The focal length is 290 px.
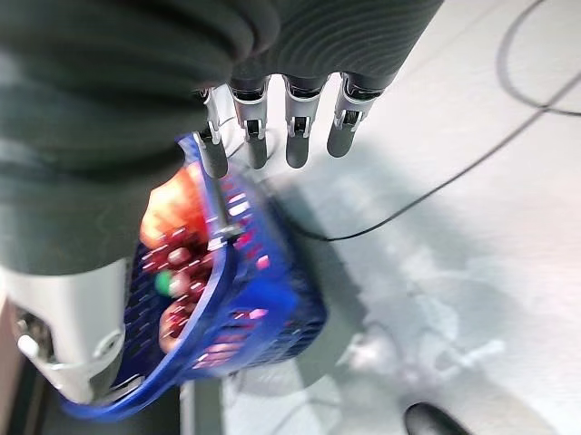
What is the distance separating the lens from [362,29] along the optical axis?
7.3cm

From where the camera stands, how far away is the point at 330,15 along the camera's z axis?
6.8 cm

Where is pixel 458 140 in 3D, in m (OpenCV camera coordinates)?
(0.338, -0.173, 0.541)

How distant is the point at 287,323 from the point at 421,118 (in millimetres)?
501

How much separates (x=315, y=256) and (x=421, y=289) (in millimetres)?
216

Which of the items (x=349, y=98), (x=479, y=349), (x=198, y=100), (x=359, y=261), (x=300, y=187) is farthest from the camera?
(x=300, y=187)

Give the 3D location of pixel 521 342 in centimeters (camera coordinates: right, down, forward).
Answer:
(33.9, 15.2, 40.2)

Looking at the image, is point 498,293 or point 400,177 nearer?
point 498,293

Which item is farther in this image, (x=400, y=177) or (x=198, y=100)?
(x=400, y=177)

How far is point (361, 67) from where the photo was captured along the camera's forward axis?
0.292 feet

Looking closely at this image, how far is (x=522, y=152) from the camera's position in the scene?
47.3 centimetres

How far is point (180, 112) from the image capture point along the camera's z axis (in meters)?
0.059

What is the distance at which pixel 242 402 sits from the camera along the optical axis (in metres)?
0.616

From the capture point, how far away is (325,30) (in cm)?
7.2

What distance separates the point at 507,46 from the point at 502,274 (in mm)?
448

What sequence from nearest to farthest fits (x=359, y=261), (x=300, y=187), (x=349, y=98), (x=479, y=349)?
(x=349, y=98)
(x=479, y=349)
(x=359, y=261)
(x=300, y=187)

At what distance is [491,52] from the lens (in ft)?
1.861

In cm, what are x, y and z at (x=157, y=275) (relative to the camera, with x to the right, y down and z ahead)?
(-22.8, 8.1, 54.8)

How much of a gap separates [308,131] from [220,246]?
0.151 m

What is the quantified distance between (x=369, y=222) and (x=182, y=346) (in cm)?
43.6

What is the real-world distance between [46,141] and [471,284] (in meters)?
0.540

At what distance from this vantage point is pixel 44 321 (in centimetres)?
7.0

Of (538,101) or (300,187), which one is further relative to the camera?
(300,187)
